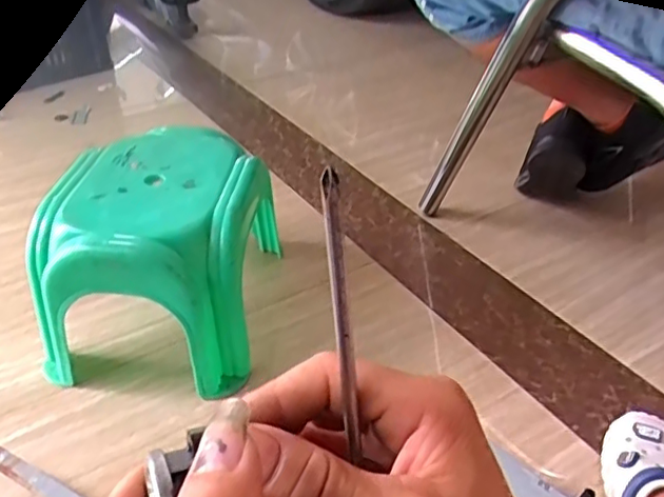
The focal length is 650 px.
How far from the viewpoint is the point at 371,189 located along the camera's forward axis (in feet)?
3.797

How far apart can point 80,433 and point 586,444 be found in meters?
0.616

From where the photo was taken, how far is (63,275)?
0.739m

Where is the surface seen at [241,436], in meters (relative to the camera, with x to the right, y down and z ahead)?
(-0.026, 0.054, 0.185)

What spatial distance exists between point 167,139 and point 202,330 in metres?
0.282

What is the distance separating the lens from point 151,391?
838 mm

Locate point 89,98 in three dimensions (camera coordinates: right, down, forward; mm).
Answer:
(-531, -328, 1418)

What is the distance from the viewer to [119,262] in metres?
0.728

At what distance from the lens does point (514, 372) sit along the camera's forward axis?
2.841 ft

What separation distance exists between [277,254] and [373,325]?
0.223m

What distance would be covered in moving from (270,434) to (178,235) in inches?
22.25

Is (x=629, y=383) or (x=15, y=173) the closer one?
(x=629, y=383)

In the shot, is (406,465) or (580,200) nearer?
(406,465)

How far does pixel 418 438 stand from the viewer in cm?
22.0

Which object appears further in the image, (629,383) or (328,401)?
(629,383)

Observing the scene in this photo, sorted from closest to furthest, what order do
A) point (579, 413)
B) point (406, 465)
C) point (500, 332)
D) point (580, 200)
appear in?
point (406, 465) → point (579, 413) → point (500, 332) → point (580, 200)

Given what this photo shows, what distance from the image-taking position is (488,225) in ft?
3.522

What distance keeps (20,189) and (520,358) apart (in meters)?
0.920

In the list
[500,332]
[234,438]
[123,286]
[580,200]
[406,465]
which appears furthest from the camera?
[580,200]

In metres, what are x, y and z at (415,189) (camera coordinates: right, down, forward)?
(0.146, -0.103, 1.127)

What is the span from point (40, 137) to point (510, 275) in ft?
3.098

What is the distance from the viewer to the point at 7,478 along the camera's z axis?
2.328ft

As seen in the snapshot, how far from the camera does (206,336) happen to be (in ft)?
2.613
